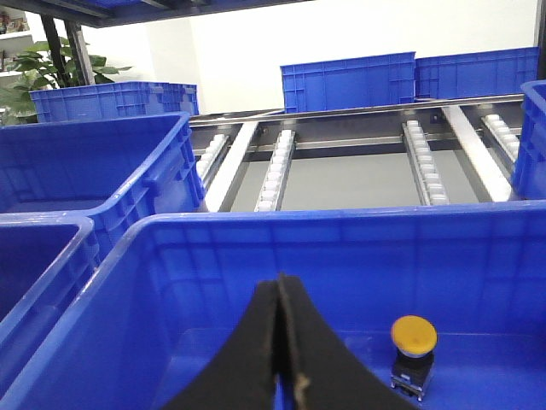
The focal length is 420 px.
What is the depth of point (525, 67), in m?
1.593
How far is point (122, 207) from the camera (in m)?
0.507
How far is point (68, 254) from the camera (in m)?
0.409
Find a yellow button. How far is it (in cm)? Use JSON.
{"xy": [414, 335], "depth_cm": 37.5}
